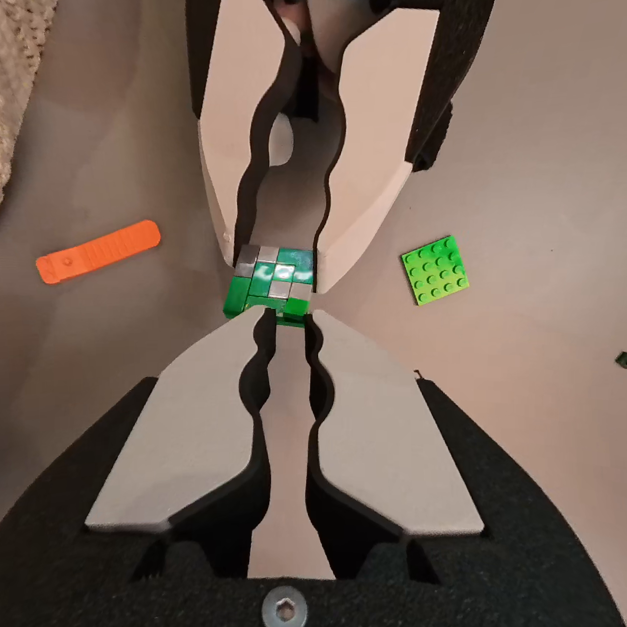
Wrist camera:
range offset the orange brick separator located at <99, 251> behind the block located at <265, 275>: 68 mm
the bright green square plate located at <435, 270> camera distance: 239 mm
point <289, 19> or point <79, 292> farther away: point <79, 292>
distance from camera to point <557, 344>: 250 mm
